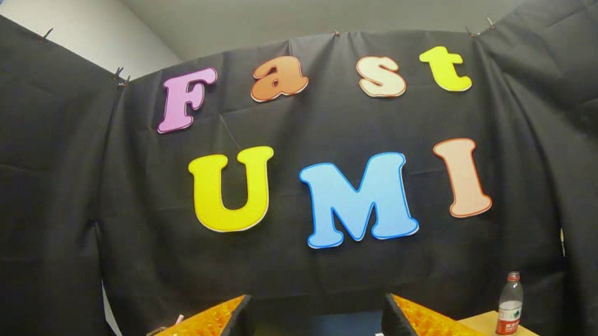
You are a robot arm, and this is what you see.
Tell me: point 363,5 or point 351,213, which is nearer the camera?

Between point 363,5 and point 351,213, the lens is nearest to point 351,213.

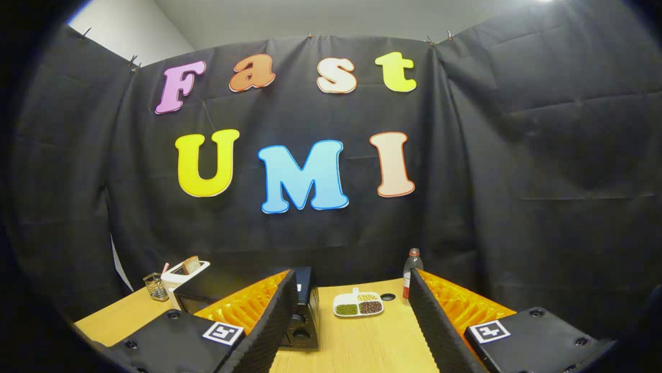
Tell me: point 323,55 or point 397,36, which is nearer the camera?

Between point 323,55 and point 397,36, the lens is nearest to point 323,55.

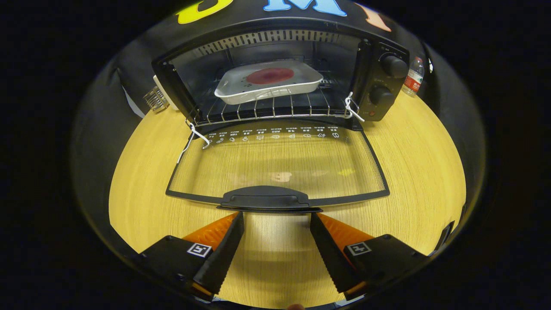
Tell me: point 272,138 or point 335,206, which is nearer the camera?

Between point 272,138 and point 335,206, the lens is nearest to point 335,206.

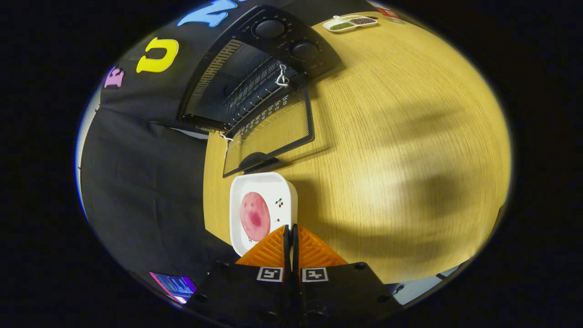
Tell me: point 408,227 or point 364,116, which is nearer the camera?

Between point 408,227 and point 364,116, the lens is nearest to point 408,227.

